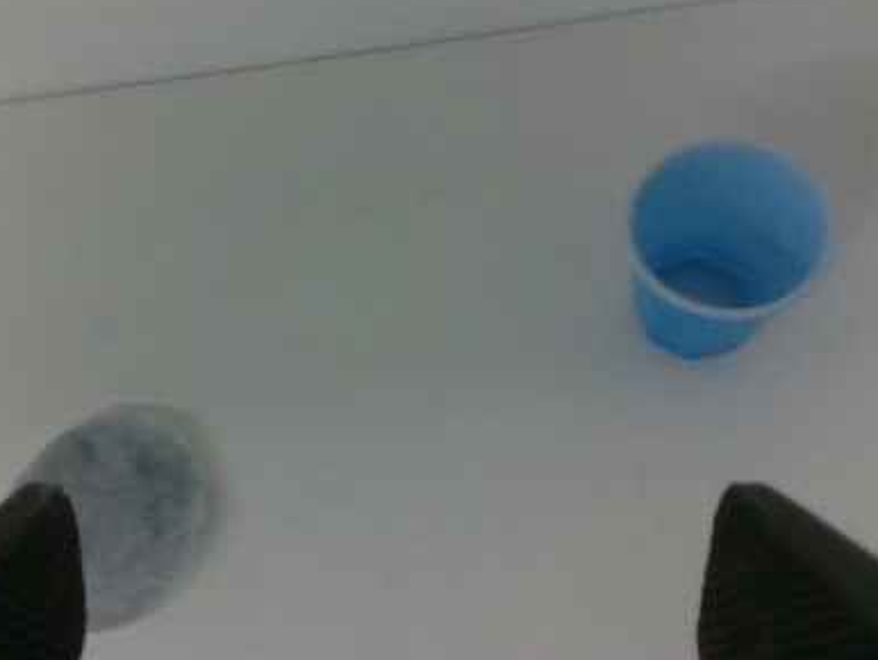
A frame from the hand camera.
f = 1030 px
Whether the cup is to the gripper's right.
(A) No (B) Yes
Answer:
B
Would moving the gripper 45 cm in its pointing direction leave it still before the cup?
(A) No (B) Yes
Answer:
A
